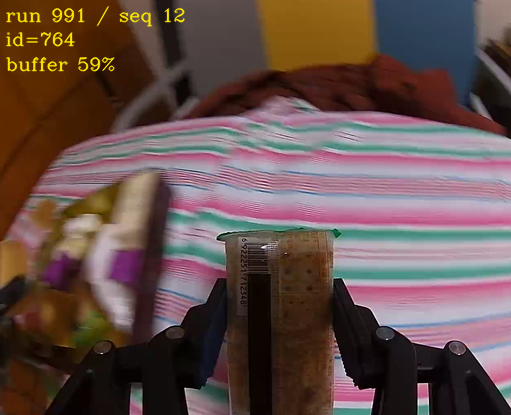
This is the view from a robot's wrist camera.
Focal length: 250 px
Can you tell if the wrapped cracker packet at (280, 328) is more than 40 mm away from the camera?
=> yes
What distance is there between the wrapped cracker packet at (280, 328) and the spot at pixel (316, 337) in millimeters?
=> about 16 mm
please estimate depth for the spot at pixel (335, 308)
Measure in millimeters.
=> about 94 mm
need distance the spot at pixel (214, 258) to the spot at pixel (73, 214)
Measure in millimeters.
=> about 317 mm
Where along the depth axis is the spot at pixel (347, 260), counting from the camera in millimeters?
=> about 248 mm
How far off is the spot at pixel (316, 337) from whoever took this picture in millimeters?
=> about 94 mm
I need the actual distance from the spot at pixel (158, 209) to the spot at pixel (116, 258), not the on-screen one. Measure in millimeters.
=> about 85 mm
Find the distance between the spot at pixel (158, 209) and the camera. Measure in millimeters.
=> about 320 mm
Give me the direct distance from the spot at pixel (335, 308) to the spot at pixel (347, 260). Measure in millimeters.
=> about 168 mm
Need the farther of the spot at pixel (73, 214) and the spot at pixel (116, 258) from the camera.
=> the spot at pixel (73, 214)
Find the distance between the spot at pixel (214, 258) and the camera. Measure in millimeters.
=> about 288 mm
